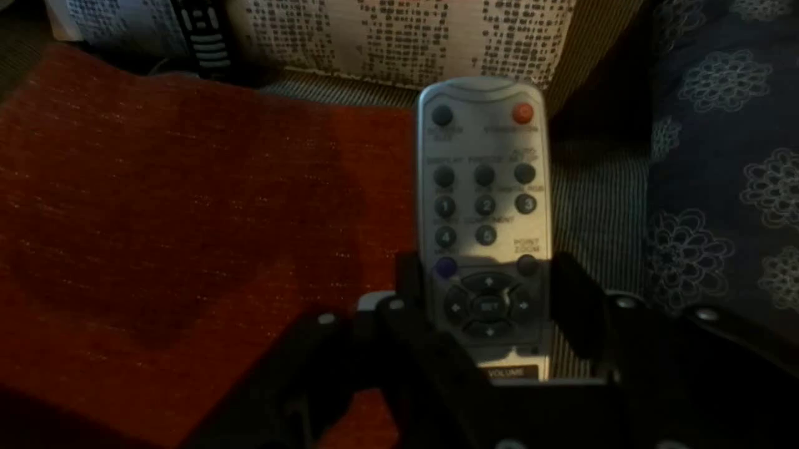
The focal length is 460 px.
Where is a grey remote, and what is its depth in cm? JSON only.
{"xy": [484, 144], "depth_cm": 15.5}
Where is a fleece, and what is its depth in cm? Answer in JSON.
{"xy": [188, 217], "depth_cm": 36.2}
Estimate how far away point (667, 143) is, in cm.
45.9
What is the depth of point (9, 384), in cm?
36.3
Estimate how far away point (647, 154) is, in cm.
59.9
